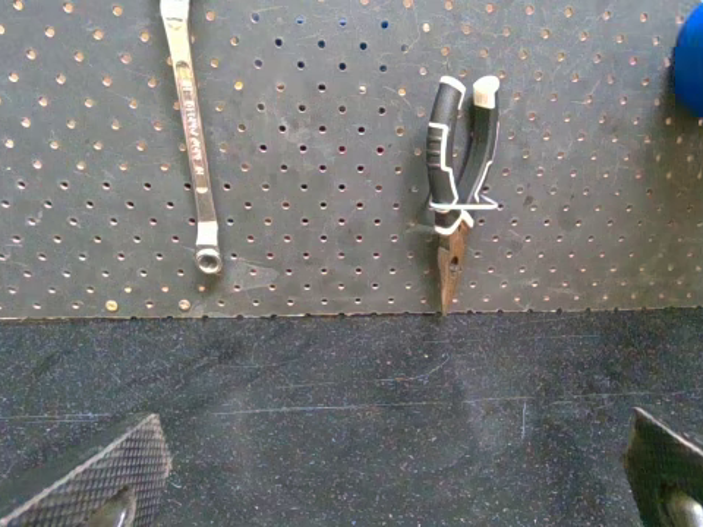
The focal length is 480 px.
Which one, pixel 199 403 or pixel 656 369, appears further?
pixel 656 369

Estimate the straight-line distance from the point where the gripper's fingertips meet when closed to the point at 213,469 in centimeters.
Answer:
19.4

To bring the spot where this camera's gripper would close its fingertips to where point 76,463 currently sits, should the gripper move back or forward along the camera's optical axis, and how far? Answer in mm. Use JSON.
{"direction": "back", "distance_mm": 17}

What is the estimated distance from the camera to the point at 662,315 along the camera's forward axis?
380 mm

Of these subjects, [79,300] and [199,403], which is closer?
[199,403]

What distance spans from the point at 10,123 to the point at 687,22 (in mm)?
432

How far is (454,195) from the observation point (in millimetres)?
299

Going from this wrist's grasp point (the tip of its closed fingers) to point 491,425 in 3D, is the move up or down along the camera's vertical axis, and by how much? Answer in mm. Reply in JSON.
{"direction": "down", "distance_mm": 62}

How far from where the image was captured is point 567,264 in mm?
363

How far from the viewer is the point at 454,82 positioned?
0.285 meters

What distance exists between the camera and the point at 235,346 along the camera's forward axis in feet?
1.123

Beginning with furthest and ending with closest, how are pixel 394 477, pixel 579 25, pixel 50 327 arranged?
1. pixel 50 327
2. pixel 579 25
3. pixel 394 477

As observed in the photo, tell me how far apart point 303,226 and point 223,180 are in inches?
2.44

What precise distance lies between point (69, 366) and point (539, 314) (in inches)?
13.59

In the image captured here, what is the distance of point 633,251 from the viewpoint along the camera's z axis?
35.9 centimetres

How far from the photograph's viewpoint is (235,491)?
9.67 inches

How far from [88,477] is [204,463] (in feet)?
0.644

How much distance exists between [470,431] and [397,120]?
201mm

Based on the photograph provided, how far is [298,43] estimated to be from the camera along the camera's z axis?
289mm

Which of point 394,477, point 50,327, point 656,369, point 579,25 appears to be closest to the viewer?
point 394,477

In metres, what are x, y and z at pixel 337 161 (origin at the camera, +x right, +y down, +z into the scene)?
(-0.009, -0.069, 0.322)

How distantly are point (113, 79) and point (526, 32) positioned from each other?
0.255 m

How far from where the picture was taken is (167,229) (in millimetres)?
339

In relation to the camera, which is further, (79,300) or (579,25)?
(79,300)

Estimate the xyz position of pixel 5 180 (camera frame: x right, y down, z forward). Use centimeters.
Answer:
(-22.2, -5.3, 31.9)

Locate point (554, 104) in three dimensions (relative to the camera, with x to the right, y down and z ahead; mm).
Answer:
(137, -107, 310)

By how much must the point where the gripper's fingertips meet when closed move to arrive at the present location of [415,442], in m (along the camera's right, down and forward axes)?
(0.030, 0.067, 0.175)
